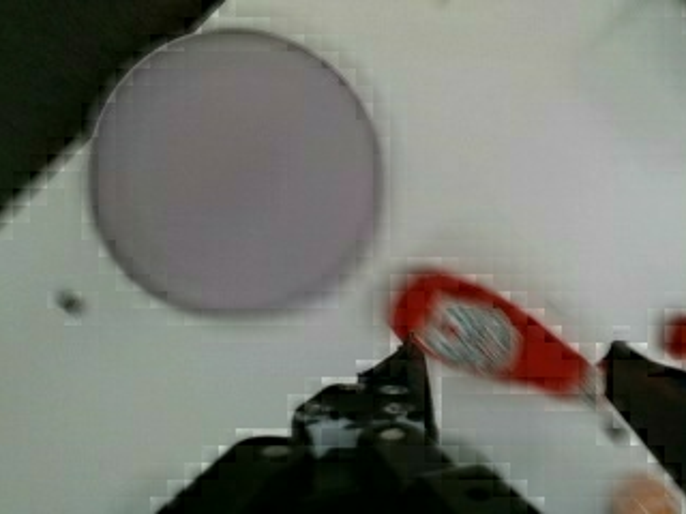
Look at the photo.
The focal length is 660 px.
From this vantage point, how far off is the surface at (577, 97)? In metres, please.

Approx. 0.569m

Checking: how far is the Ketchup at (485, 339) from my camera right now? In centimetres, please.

Approx. 55.4cm

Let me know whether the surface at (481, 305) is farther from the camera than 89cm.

Nope

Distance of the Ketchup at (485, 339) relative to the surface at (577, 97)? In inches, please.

Approx. 9.0in

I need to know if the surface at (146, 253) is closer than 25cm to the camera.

Nope

